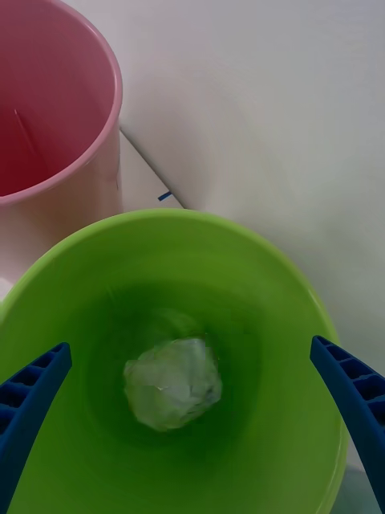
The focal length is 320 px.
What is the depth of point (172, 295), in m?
0.239
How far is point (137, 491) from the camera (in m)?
0.181
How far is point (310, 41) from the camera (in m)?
0.177
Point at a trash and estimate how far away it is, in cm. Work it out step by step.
Position in the image: (172, 383)
Edge pixels: (130, 405), (216, 362)
Size in pixels = √((216 - 130)² + (405 - 362)²) = 96 px
Actual size ≈ 7.6 cm
Depth = focal length × actual size / size in pixels = 320 × 7.6 / 96 = 25.3 cm
